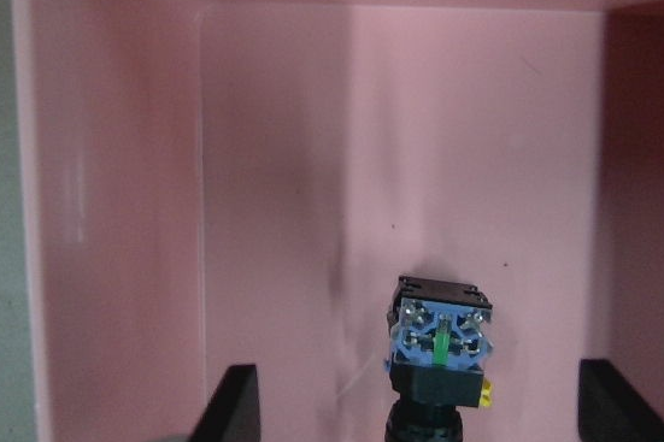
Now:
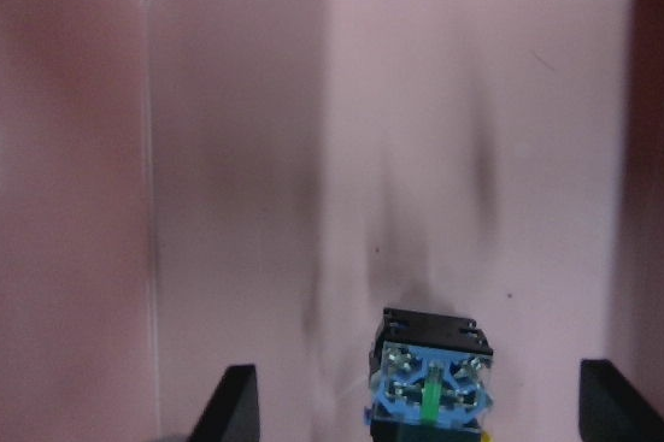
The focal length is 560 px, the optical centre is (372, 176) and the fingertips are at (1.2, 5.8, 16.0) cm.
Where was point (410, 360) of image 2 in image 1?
[423, 314]
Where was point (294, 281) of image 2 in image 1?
[322, 252]
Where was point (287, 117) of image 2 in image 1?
[317, 116]
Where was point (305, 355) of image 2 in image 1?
[331, 317]
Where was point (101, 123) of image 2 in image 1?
[165, 119]
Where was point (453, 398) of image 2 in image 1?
[459, 345]
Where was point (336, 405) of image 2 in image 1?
[358, 360]
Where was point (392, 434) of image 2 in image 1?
[409, 376]
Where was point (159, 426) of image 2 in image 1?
[205, 379]
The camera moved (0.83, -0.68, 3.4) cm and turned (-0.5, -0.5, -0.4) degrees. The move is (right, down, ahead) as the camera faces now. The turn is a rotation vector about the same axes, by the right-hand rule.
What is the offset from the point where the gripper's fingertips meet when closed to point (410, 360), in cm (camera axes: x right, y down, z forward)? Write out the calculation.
Same point in image 1: (423, 314)
Lens distortion: small
With the camera's turn undone = (423, 314) rotated by (0.5, 0.5, 0.4) degrees = (427, 309)
Disparity in y = 309 − 360 = -51 px
Pixels from centre = 309 − 176 = 133 px
Depth = (focal length × move down − pixels from centre × move ahead) ÷ disparity = (560 × (-0.68) − 133 × 3.4) ÷ (-51) = (-380.8 − 452.2) ÷ (-51) = -833 ÷ (-51) = 16.3 cm
Right of the camera = (x − centre x) × depth ÷ focal length = (410 − 372) × 16.3 ÷ 560 = 1.1 cm
Down from the camera = (y − centre y) × depth ÷ focal length = (360 − 176) × 16.3 ÷ 560 = 5.4 cm
From the fingertips = (right, down, depth) − fingertips = (1.1, 5.4, 16.3) − (1.2, 5.8, 16.0) = (-0.1, -0.4, 0.3) cm
Between the fingers? yes
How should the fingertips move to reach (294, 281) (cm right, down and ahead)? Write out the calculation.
Same point in image 1: (322, 252)
Lens distortion: small
With the camera's turn undone = (322, 252) rotated by (0.5, 0.5, 0.4) degrees = (326, 247)
Disparity in y = 247 − 281 = -34 px
Pixels from centre = 247 − 176 = 71 px
Depth = (focal length × move down − pixels from centre × move ahead) ÷ disparity = (560 × (-0.68) − 71 × 3.4) ÷ (-34) = (-380.8 − 241.4) ÷ (-34) = -622.2 ÷ (-34) = 18.3 cm
Right of the camera = (x − centre x) × depth ÷ focal length = (294 − 372) × 18.3 ÷ 560 = -2.5 cm
Down from the camera = (y − centre y) × depth ÷ focal length = (281 − 176) × 18.3 ÷ 560 = 3.4 cm
From the fingertips = (right, down, depth) − fingertips = (-2.5, 3.4, 18.3) − (1.2, 5.8, 16.0) = (-3.7, -2.4, 2.3) cm
Between the fingers? no
